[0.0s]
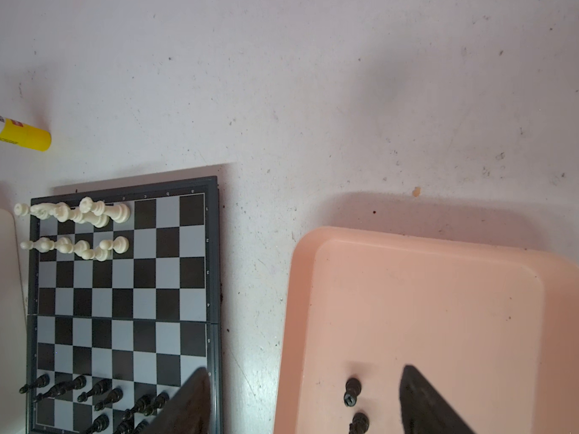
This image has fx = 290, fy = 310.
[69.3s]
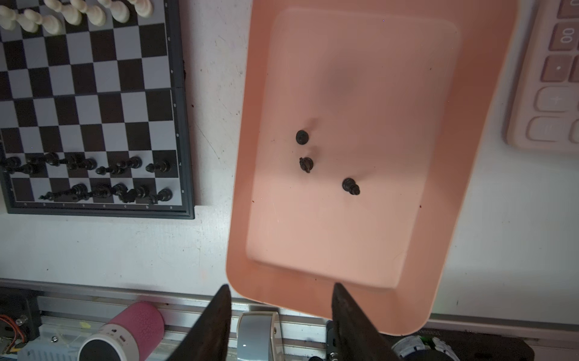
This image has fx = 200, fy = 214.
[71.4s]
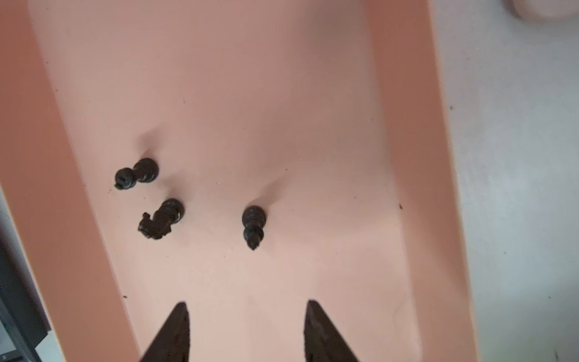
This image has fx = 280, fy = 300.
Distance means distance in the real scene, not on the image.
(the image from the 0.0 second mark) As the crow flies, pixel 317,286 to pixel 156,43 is thirty centimetres.
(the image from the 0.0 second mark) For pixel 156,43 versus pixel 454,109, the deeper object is pixel 156,43.
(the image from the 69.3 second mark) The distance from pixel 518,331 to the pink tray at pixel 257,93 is thirty-four centimetres.
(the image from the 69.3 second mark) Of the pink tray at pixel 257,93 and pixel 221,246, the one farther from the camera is pixel 221,246.
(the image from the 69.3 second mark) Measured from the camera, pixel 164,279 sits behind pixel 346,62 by seven centimetres.
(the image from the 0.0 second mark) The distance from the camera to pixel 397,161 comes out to twenty-three centimetres.
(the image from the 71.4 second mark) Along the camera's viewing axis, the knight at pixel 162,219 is thirteen centimetres out.
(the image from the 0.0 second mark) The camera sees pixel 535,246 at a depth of nineteen centimetres.
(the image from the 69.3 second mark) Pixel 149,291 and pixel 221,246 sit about twelve centimetres from each other.
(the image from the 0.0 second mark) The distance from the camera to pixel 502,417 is nineteen centimetres.
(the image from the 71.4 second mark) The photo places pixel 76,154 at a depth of fourteen centimetres.
